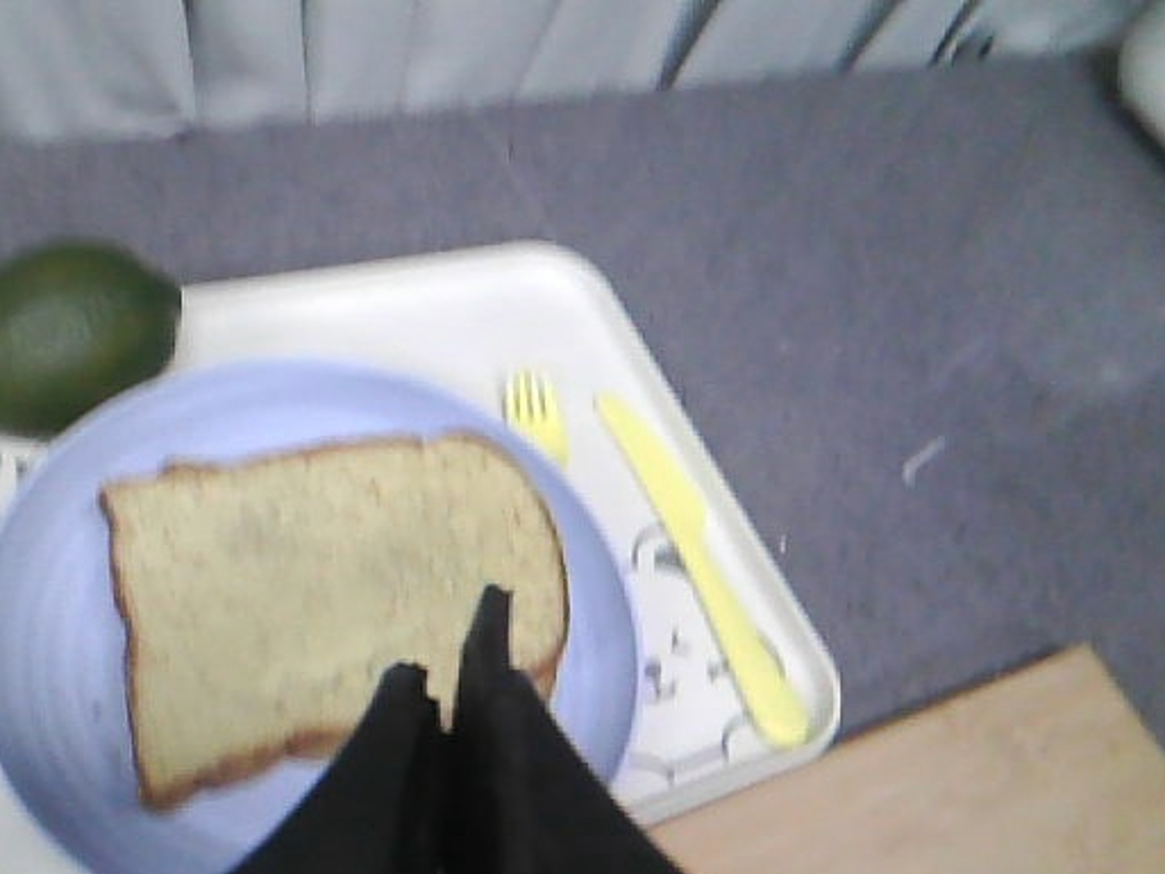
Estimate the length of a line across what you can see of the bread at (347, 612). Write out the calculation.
Real span ≈ 13.6 cm
Edges: (128, 641), (563, 585)
Apparent span = √((563 - 128)² + (641 - 585)²) = 439 px
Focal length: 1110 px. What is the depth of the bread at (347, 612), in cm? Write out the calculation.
Distance = focal length · real span / apparent span = 1110 · 13.6 / 439 = 34.4 cm
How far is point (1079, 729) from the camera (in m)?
0.461
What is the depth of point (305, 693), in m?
0.332
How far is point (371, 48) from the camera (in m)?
0.519
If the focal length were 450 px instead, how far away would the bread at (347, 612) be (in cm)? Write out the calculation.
Distance = focal length · real span / apparent span = 450 · 13.6 / 439 = 13.9 cm
